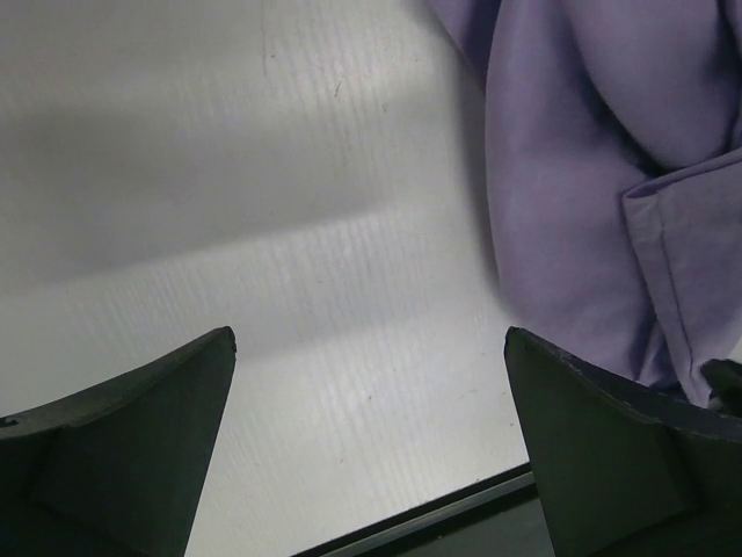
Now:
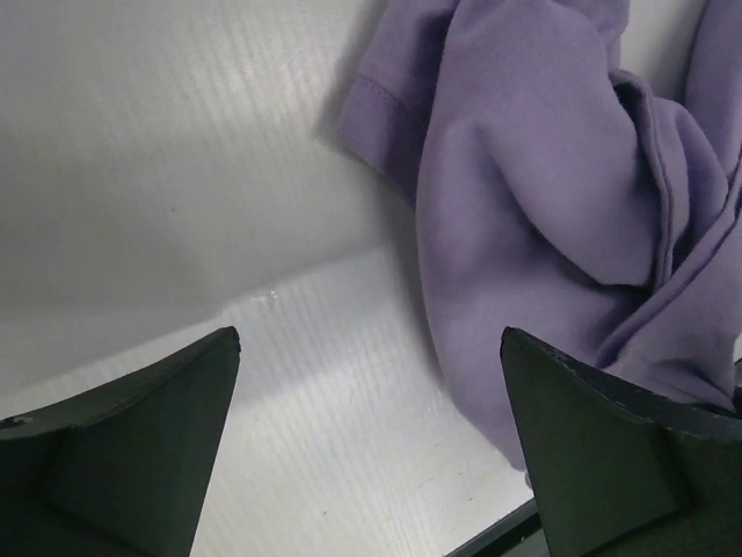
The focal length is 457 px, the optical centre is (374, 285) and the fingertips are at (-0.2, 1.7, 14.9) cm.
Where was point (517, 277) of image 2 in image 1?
[580, 159]
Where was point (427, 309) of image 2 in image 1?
[487, 186]
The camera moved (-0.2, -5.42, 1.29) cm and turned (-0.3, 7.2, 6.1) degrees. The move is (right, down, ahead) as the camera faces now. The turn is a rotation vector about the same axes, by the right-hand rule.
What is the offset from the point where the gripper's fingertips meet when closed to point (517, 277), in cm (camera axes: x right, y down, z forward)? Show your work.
Match in image 1: (580, 159)
Lens distortion: small
Without the rotation = (580, 159) rotated by (0.3, -7.2, -6.1) degrees = (501, 145)
Shift in y = 145 − 277 = -132 px
Pixels from centre = 145 − 285 = -140 px
Depth = (focal length × move down − pixels from centre × move ahead) ÷ shift = (457 × (-5.42) − (-140) × 1.29) ÷ (-132) = (-2476.94 − (-180.6)) ÷ (-132) = -2296.34 ÷ (-132) = 17.4 cm
Right of the camera = (x − centre x) × depth ÷ focal length = (517 − 374) × 17.4 ÷ 457 = 5.4 cm
Down from the camera = (y − centre y) × depth ÷ focal length = (277 − 285) × 17.4 ÷ 457 = -0.3 cm
From the fingertips = (right, down, depth) − fingertips = (5.4, -0.3, 17.4) − (-0.2, 1.7, 14.9) = (5.6, -2.0, 2.5) cm
Between the fingers? no
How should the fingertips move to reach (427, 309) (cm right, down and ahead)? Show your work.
Match in image 1: (487, 186)
Lens distortion: small
Without the rotation = (487, 186) rotated by (0.3, -7.2, -6.1) degrees = (417, 177)
Shift in y = 177 − 309 = -132 px
Pixels from centre = 177 − 285 = -108 px
Depth = (focal length × move down − pixels from centre × move ahead) ÷ shift = (457 × (-5.42) − (-108) × 1.29) ÷ (-132) = (-2476.94 − (-139.32)) ÷ (-132) = -2337.62 ÷ (-132) = 17.7 cm
Right of the camera = (x − centre x) × depth ÷ focal length = (427 − 374) × 17.7 ÷ 457 = 2.1 cm
Down from the camera = (y − centre y) × depth ÷ focal length = (309 − 285) × 17.7 ÷ 457 = 0.9 cm
From the fingertips = (right, down, depth) − fingertips = (2.1, 0.9, 17.7) − (-0.2, 1.7, 14.9) = (2.3, -0.8, 2.8) cm
Between the fingers? no
